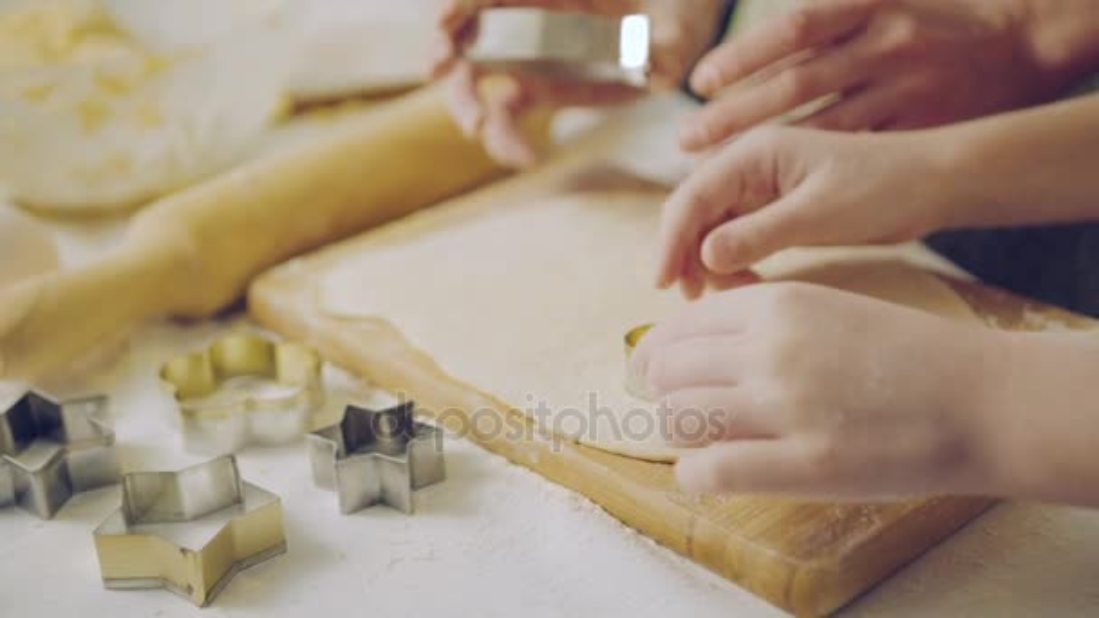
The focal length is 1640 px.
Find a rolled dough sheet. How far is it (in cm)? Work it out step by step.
Pixel: (557, 300)
Edge pixels: (319, 290), (969, 311)
Size in the image = sqrt((969 - 319)^2 + (311 - 290)^2) = 650 px
Physical size ≈ 26.4 cm
Depth = focal length * physical size / size in the image = 1640 * 26.4 / 650 = 66.6 cm
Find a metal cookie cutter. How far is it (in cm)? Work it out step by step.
Pixel: (188, 530)
Edge pixels: (96, 550), (281, 510)
Size in the image = sqrt((281 - 96)^2 + (550 - 510)^2) = 189 px
Physical size ≈ 6.1 cm
Depth = focal length * physical size / size in the image = 1640 * 6.1 / 189 = 52.9 cm
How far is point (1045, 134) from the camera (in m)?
0.602
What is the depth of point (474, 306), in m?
0.662
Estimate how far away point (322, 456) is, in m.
0.571
